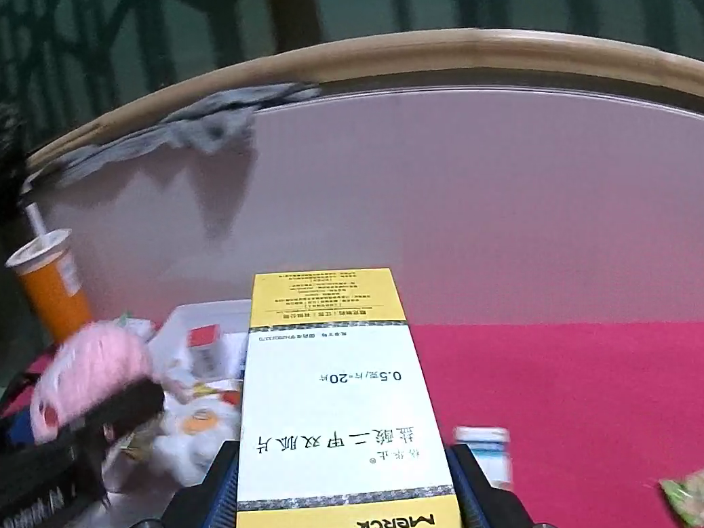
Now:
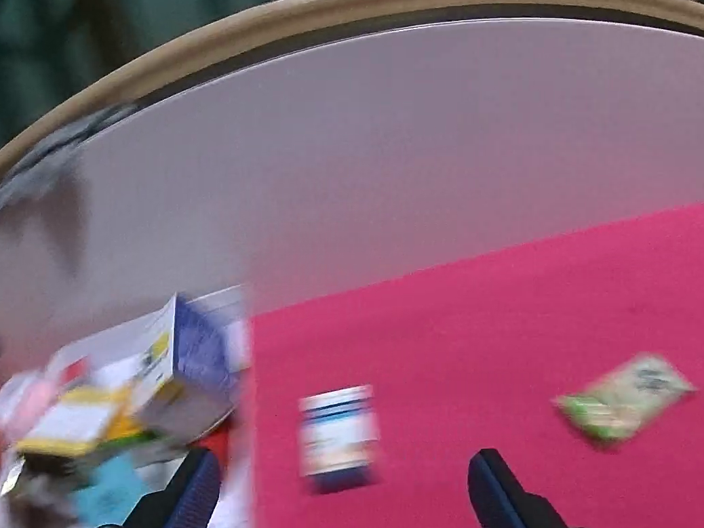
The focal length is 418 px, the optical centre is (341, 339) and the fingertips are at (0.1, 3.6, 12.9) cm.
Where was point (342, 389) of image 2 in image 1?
[488, 428]
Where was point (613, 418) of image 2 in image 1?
[700, 509]
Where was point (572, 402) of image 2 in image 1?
[672, 487]
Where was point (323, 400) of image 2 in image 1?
[470, 433]
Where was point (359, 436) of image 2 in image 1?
[497, 476]
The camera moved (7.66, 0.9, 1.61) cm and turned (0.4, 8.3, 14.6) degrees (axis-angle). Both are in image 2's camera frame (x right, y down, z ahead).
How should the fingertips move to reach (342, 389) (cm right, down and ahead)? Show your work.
Same point in image 1: (488, 428)
Lens distortion: too large to triangulate
Estimated depth ≈ 28.6 cm
Right of the camera = (x - centre x) · depth / focal length = (342 - 341) · 28.6 / 418 = 0.1 cm
Down from the camera = (y - centre y) · depth / focal length = (389 - 339) · 28.6 / 418 = 3.4 cm
From the fingertips = (right, down, depth) - fingertips = (0.1, 3.4, 28.6) - (0.1, 3.6, 12.9) = (0.0, -0.2, 15.7) cm
Between the fingers? no
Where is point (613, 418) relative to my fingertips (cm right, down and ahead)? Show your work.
Same point in image 1: (700, 509)
Lens distortion: too large to triangulate
Estimated depth ≈ 21.9 cm
Right of the camera ≈ 17.1 cm
Down from the camera ≈ 4.9 cm
From the fingertips = (right, down, depth) - fingertips = (17.1, 4.9, 21.9) - (0.1, 3.6, 12.9) = (17.0, 1.3, 9.0) cm
Between the fingers? no
